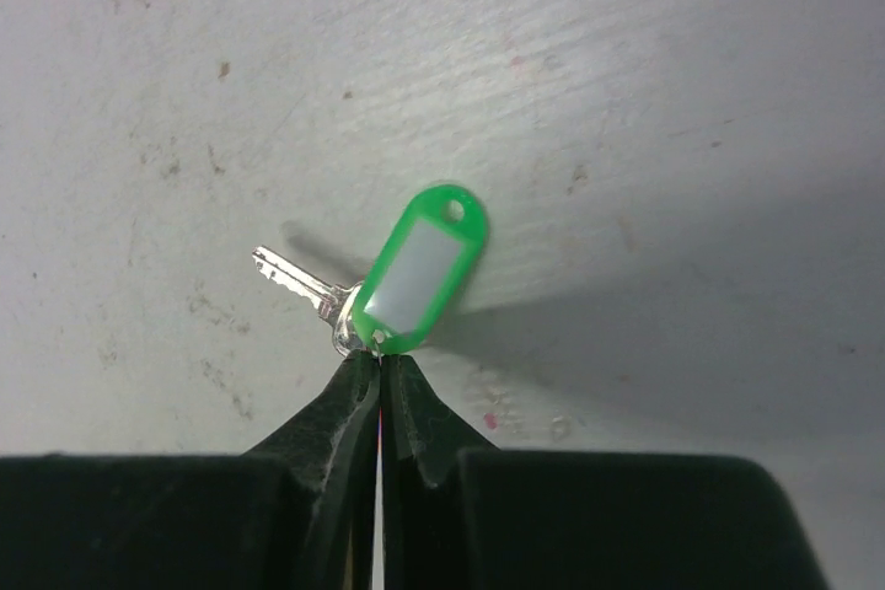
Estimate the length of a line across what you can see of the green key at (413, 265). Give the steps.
Real size ~ 2.3 cm
Opposite edges: (383, 248), (457, 291)
Size in the image = sqrt((457 - 383)**2 + (291 - 248)**2) = 86 px
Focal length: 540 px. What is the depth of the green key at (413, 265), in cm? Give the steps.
Depth = focal length * real size / size in the image = 540 * 2.3 / 86 = 14.4 cm
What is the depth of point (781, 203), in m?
0.110
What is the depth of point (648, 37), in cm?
11.0
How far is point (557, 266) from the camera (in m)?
0.136
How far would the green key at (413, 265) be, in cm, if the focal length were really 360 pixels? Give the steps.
Depth = focal length * real size / size in the image = 360 * 2.3 / 86 = 9.6 cm
